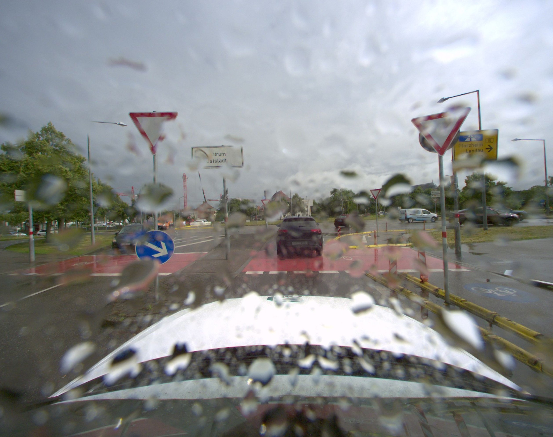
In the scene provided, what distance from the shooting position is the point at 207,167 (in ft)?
25.9

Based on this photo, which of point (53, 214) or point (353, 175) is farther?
point (53, 214)

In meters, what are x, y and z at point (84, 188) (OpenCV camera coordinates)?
(-17.07, -2.65, 19.29)

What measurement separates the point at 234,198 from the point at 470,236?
1315cm

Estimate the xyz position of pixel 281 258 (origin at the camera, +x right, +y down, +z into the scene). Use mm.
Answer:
(169, 1412, 7669)

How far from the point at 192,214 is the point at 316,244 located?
4890mm

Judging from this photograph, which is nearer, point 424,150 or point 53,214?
point 424,150

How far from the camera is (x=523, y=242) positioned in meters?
9.04

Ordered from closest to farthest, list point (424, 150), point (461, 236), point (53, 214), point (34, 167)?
1. point (424, 150)
2. point (461, 236)
3. point (34, 167)
4. point (53, 214)

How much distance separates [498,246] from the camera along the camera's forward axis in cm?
848

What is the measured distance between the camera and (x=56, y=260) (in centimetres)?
1088

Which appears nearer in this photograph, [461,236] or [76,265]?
[76,265]

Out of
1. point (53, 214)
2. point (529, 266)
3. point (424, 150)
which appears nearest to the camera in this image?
point (424, 150)

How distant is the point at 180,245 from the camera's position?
3792mm

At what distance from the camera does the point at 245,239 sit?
13.7 metres

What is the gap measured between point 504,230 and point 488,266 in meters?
11.3

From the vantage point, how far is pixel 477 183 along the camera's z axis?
156ft

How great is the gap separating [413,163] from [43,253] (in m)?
20.5

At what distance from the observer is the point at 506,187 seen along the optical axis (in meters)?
42.8

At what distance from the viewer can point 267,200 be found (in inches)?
719

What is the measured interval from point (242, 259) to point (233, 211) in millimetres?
1781

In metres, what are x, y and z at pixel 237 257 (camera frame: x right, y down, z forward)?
(-1.48, 1.45, 8.03)

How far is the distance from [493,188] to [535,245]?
5076 centimetres
